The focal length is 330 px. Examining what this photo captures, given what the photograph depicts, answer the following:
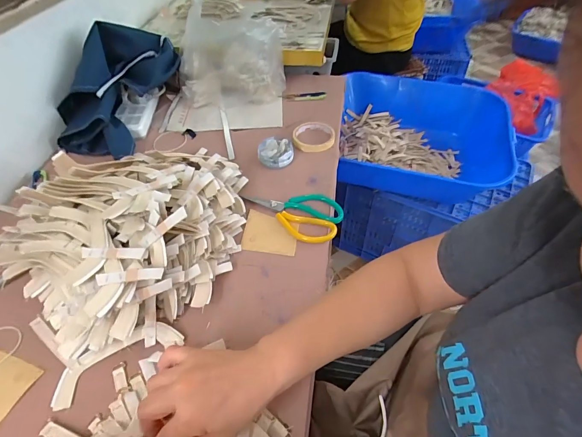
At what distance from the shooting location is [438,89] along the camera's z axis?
119.9cm

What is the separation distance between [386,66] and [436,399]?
3.880 ft

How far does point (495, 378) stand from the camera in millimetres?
240

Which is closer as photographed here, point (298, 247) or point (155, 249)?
point (155, 249)

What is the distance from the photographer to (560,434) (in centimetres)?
20.3

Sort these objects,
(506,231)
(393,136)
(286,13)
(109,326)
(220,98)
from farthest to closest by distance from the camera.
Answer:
1. (393,136)
2. (286,13)
3. (220,98)
4. (109,326)
5. (506,231)

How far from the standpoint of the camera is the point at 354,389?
1.419ft

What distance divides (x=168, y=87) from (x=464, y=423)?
0.96m

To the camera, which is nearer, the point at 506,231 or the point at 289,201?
the point at 506,231

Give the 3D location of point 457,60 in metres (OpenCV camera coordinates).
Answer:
(0.827, -0.785, 1.648)

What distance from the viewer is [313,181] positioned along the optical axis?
0.63 m

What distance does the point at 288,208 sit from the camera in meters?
0.58

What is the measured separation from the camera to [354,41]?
1180 millimetres

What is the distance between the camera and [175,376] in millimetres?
315

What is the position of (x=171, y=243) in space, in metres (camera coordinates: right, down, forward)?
(-0.160, 0.034, 0.446)

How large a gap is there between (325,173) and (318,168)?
0.02m

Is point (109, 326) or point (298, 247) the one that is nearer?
point (109, 326)

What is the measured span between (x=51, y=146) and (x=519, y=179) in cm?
130.0

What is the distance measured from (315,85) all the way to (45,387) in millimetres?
825

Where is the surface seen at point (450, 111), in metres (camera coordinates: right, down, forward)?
(0.561, -0.376, 1.172)

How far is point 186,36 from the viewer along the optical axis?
81.1 cm

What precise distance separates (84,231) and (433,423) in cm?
45.1

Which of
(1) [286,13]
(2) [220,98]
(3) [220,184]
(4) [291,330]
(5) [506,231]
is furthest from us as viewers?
(1) [286,13]
